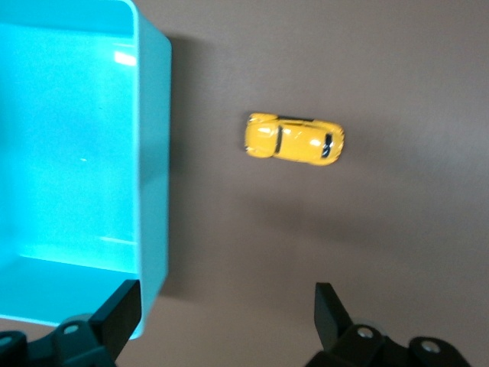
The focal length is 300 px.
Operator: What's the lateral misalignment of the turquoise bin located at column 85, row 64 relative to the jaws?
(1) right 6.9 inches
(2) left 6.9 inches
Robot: (2)
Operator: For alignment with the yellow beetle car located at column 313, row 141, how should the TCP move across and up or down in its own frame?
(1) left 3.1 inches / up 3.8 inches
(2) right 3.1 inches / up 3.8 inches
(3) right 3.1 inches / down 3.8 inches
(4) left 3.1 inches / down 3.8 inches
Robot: (2)
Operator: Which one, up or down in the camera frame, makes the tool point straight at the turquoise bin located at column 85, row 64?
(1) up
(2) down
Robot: (1)
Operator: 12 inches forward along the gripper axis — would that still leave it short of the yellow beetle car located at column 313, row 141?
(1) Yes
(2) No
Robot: (2)
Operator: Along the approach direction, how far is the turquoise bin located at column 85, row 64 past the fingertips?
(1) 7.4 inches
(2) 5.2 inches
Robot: (1)
